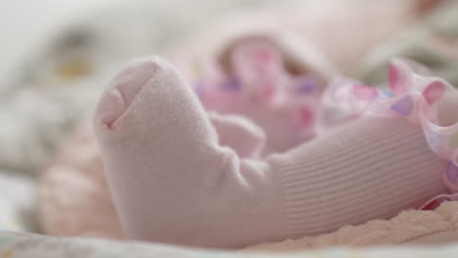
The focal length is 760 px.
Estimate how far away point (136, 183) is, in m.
0.29
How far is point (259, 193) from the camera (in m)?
0.30
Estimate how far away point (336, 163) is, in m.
0.30
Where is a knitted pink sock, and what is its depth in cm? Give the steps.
Position in the image: (244, 190)
Edge pixels: (103, 151), (446, 190)
Apparent span = √((446 - 103)² + (190 - 151)²) = 345 px
Actual span ≈ 13.5 cm
Distance = focal length × actual span / apparent span = 760 × 13.5 / 345 = 29.7 cm
